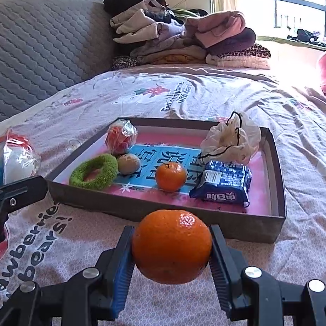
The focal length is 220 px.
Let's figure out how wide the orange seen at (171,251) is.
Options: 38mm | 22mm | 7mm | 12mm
38mm
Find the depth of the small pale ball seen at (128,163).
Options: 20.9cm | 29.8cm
29.8cm
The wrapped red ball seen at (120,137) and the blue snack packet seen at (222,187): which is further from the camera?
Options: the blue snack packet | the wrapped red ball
the wrapped red ball
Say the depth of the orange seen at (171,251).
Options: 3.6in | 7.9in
3.6in
